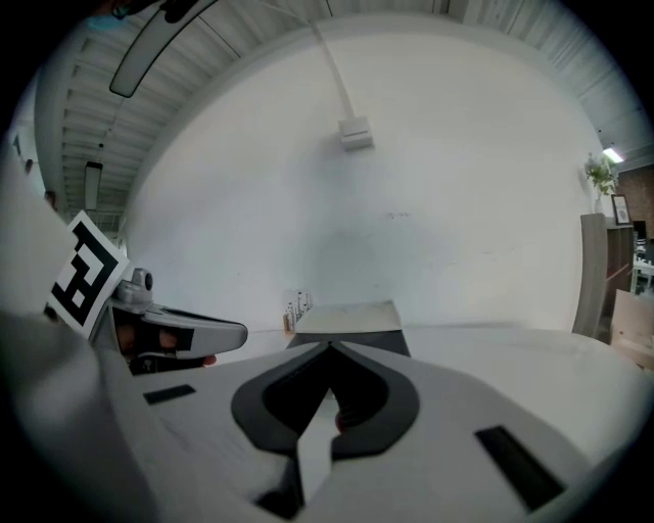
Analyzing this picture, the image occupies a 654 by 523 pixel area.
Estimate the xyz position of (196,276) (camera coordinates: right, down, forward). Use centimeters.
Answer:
(-66.5, 5.1, 63.9)

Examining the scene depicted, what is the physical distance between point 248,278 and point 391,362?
0.574m

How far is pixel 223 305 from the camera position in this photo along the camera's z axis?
600 millimetres

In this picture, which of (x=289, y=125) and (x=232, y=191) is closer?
(x=289, y=125)

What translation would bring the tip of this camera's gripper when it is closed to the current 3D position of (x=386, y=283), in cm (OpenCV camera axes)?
(16.8, -0.5, 30.7)

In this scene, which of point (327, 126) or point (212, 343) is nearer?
point (212, 343)

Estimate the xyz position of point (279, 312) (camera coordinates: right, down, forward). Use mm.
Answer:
(-173, 162, 517)

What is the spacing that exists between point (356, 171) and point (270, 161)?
1.013 feet

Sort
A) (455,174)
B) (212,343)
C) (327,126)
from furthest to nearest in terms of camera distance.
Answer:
1. (327,126)
2. (455,174)
3. (212,343)

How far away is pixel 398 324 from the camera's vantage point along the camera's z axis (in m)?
0.294

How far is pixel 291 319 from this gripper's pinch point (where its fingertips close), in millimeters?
411

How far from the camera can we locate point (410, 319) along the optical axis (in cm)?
40.4

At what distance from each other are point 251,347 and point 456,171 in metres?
0.789

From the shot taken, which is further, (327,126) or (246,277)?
(246,277)

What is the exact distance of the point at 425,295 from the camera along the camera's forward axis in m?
0.387

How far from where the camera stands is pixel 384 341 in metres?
0.305

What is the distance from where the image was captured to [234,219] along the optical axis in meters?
0.533

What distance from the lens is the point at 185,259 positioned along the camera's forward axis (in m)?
0.660

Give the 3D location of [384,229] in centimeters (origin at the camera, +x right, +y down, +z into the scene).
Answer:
(15.2, -10.0, 40.0)

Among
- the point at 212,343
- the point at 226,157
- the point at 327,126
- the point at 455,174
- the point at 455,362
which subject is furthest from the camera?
the point at 226,157

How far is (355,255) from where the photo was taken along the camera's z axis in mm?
430

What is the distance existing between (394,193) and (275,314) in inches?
21.39

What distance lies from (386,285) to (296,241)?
11.74 inches

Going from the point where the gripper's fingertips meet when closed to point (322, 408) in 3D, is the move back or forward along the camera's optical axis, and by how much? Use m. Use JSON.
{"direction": "forward", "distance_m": 0.091}

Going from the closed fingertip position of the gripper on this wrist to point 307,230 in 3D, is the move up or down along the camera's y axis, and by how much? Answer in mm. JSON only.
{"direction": "up", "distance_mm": 162}

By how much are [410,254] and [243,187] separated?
2.028 feet

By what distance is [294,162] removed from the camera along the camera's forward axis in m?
0.444
